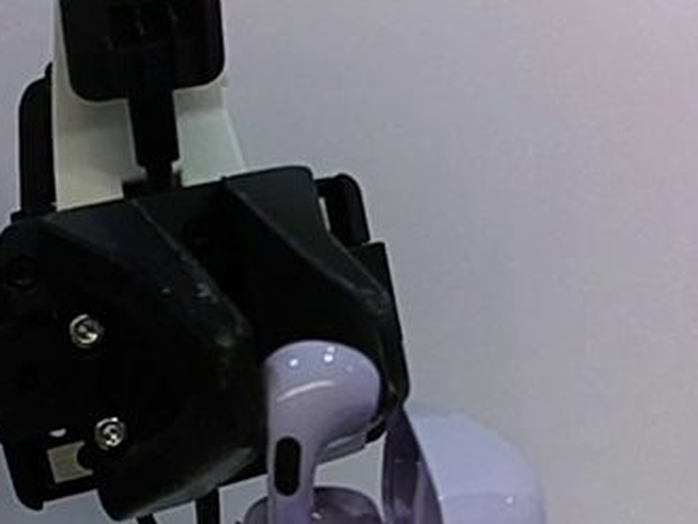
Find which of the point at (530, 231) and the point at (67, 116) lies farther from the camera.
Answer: point at (530, 231)
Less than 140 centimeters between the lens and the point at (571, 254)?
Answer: Yes.
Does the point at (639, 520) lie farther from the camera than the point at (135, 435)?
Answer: Yes.
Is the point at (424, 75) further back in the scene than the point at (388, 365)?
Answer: Yes.
